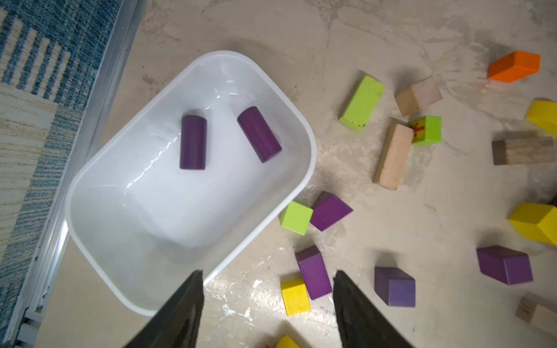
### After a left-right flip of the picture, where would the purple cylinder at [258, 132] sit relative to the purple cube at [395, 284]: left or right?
right

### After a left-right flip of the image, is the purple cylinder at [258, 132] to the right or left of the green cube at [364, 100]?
right

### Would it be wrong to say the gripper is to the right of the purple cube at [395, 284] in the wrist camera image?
yes

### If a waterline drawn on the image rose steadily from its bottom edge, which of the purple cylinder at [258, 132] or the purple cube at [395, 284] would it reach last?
the purple cylinder

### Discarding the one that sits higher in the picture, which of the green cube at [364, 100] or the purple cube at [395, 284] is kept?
the purple cube

